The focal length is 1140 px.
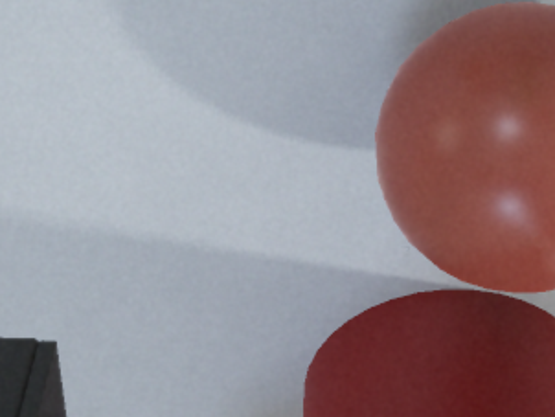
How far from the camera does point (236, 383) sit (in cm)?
34.6

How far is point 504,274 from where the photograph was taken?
9.24 inches

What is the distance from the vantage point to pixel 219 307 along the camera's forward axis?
12.87 inches

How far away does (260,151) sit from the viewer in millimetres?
292

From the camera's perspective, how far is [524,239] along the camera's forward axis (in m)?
0.225

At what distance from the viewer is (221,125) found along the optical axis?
288mm

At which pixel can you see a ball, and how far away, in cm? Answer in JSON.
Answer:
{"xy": [524, 147], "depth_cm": 21.9}
